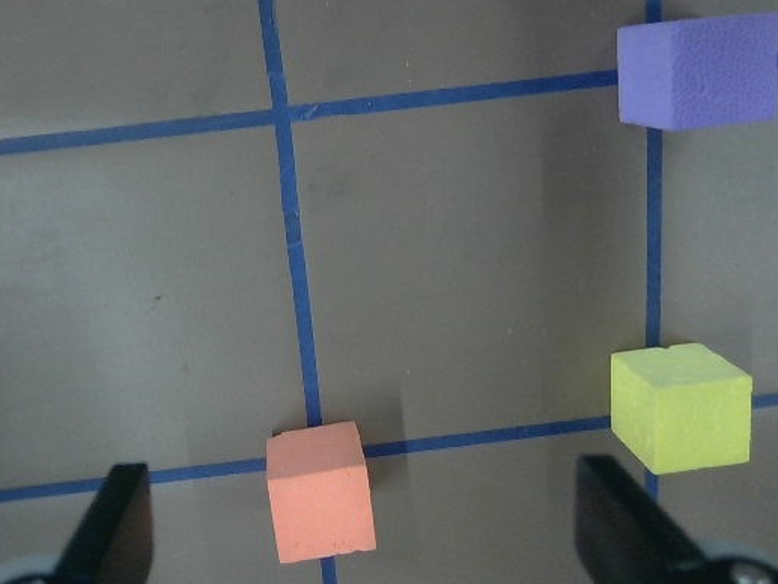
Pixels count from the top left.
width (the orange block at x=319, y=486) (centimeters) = 6
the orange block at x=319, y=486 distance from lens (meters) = 0.43
